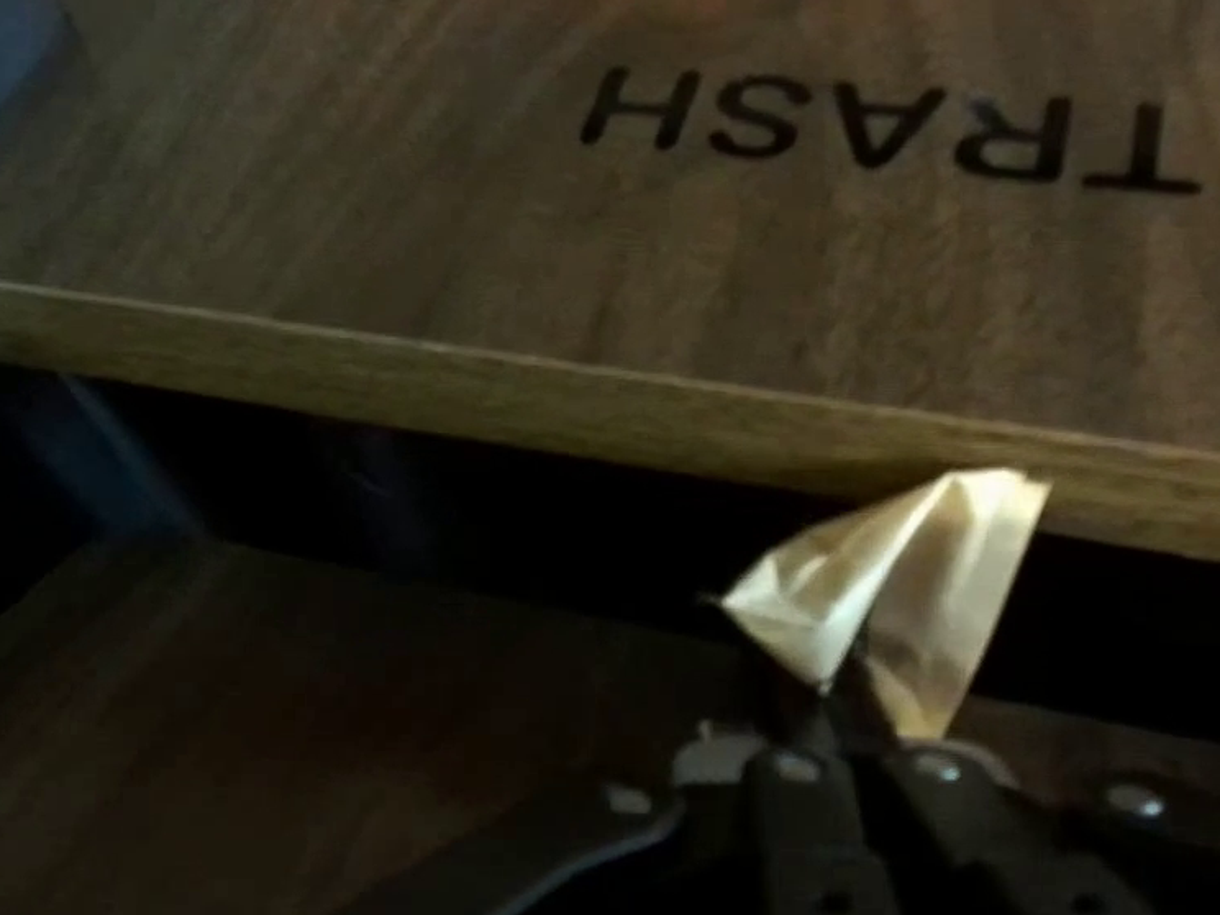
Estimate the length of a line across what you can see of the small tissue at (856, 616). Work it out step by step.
Actual size ≈ 2.8 cm
Edge pixels: (817, 690), (930, 481)
Apparent size = sqrt((930 - 817)^2 + (690 - 481)^2) = 238 px
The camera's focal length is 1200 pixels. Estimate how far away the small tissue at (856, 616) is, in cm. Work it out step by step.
Depth = focal length * actual size / apparent size = 1200 * 2.8 / 238 = 14.1 cm
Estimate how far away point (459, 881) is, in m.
0.11
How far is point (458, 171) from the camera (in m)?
0.17
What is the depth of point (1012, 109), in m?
0.16
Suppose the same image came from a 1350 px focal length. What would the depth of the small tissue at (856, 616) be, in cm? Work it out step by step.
Depth = focal length * actual size / apparent size = 1350 * 2.8 / 238 = 15.9 cm
